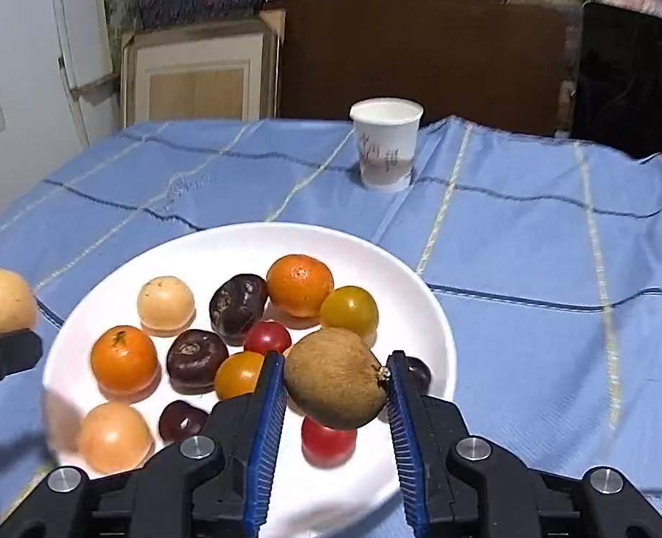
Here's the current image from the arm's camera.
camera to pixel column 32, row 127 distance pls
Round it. 119 centimeters
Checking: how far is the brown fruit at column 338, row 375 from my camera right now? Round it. 11 centimeters
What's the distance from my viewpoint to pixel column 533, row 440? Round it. 22 centimeters
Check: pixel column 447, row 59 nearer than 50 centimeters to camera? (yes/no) No
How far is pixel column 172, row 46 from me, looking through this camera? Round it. 131 centimeters
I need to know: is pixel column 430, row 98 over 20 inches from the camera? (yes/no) Yes
